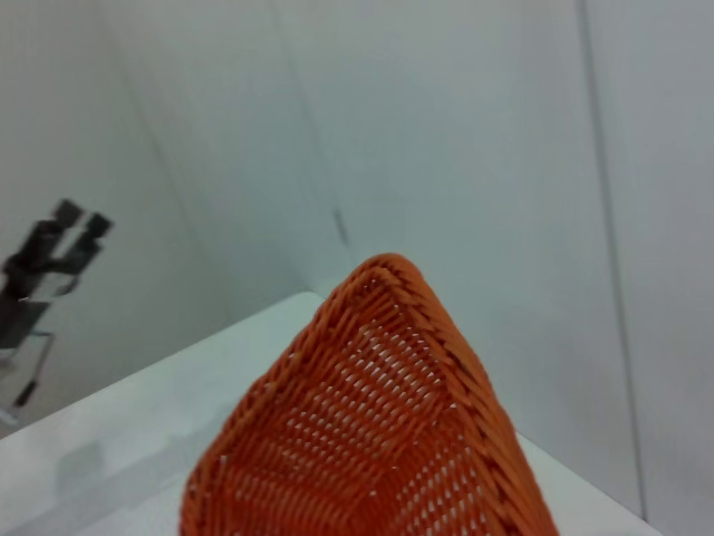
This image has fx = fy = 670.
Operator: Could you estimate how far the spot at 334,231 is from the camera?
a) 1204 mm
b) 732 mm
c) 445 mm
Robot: b
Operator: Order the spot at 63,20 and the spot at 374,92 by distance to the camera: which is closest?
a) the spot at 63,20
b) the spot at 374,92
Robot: b
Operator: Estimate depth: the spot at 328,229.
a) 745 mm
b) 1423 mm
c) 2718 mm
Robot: a
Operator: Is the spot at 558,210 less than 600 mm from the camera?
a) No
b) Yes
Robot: b
